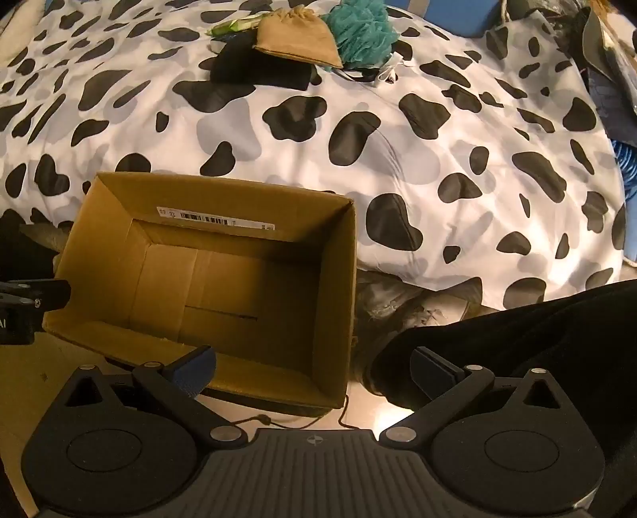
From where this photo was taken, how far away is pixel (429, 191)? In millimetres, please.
That's 292 millimetres.
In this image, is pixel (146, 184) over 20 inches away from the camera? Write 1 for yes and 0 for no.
0
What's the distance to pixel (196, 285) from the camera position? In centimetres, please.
About 36.3 centimetres from the camera.
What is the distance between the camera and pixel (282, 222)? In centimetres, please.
27.7 centimetres.
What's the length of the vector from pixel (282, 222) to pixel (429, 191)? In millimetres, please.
About 159 millimetres, straight-line.
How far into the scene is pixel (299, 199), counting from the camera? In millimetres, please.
245 millimetres or so.
